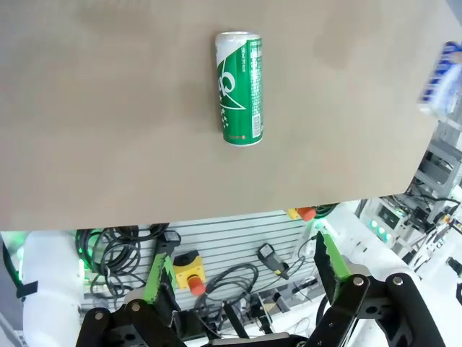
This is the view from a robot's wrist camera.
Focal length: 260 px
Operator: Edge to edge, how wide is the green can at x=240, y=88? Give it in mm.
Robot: 50 mm
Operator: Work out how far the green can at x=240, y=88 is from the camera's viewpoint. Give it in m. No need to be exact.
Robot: 0.28 m
